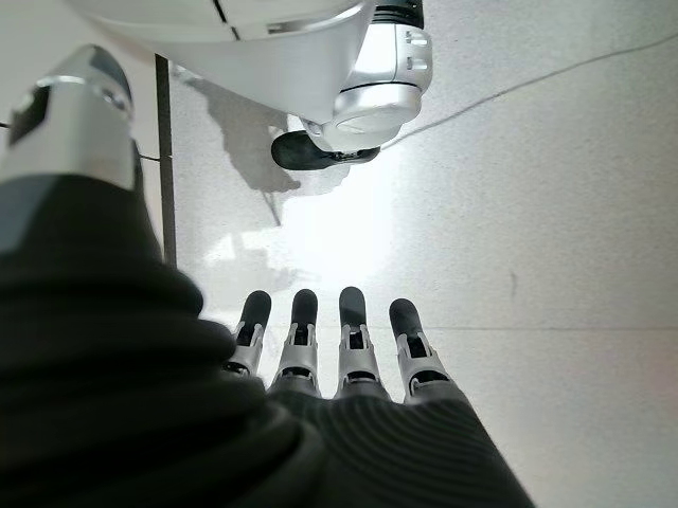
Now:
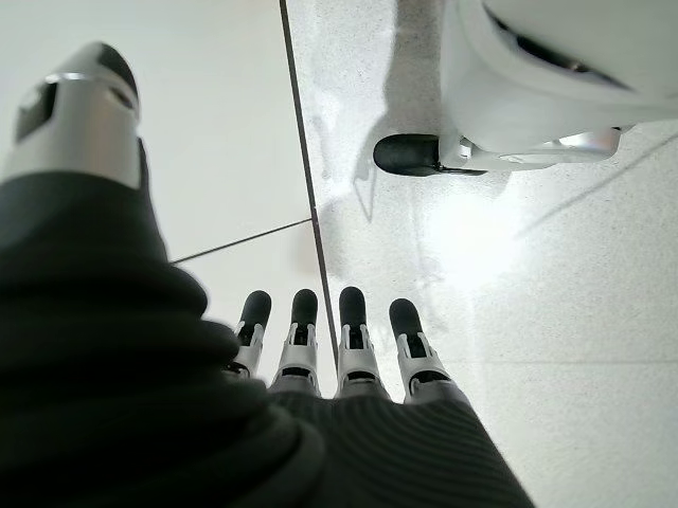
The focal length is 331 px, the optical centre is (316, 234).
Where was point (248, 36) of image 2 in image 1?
out of view
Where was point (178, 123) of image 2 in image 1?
out of view
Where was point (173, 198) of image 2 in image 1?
out of view
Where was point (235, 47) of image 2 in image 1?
out of view
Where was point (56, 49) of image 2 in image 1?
out of view
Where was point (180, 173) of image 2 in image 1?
out of view
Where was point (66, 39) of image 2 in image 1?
out of view
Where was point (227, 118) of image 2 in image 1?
out of view
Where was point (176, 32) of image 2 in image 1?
out of view
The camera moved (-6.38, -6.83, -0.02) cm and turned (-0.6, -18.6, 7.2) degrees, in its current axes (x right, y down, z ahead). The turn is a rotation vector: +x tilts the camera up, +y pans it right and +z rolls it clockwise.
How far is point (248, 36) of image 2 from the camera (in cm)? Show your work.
Match in image 1: out of view, so can't triangulate
Estimated depth ≈ 38.3 cm
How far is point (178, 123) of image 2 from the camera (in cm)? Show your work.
Match in image 1: out of view, so can't triangulate
Estimated depth ≈ 25.9 cm
